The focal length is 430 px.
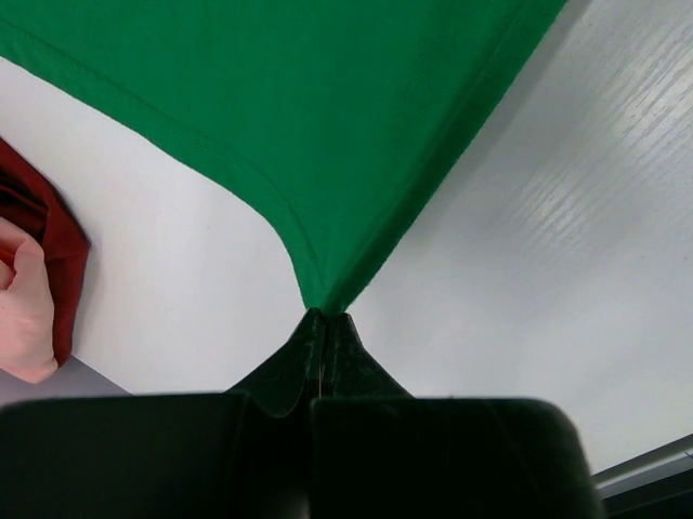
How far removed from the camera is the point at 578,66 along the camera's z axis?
0.417ft

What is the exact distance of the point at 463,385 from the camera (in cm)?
22.8

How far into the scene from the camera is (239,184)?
209 millimetres

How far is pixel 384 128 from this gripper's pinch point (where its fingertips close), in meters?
0.071

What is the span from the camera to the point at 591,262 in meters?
0.160

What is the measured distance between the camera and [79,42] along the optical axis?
0.197m

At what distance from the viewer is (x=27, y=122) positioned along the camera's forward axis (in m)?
0.250

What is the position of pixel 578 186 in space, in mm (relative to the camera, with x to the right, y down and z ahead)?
(80, -28, 146)

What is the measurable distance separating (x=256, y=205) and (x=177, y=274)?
9.9 cm

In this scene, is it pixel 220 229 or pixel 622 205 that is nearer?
pixel 622 205

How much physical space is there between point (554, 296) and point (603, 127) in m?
0.071

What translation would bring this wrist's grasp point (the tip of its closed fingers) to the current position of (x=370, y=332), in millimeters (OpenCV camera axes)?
(18, 21, 85)

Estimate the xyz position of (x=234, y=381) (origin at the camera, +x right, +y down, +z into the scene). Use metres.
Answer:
(-0.090, 0.090, 0.330)

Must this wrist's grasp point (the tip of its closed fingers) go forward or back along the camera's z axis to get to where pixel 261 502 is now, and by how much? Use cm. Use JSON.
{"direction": "back", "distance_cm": 10.1}

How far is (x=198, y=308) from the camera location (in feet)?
0.953

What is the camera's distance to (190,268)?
0.878 ft

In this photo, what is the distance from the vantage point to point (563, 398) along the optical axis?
0.205 metres

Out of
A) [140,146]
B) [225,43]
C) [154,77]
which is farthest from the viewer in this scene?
[140,146]

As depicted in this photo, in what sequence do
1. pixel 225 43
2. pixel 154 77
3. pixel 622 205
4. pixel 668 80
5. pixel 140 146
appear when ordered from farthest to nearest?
pixel 140 146 → pixel 154 77 → pixel 225 43 → pixel 622 205 → pixel 668 80

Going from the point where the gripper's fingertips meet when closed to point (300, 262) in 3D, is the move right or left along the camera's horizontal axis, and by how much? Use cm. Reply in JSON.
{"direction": "left", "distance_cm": 2.0}

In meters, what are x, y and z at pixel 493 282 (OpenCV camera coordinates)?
(0.062, 0.007, 0.183)

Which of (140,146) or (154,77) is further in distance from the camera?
(140,146)

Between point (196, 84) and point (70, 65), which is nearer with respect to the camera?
point (196, 84)

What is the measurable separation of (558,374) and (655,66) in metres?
0.134

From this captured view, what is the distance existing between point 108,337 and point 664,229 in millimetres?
407

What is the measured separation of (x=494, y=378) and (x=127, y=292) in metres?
0.265

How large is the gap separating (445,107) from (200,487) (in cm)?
14.2
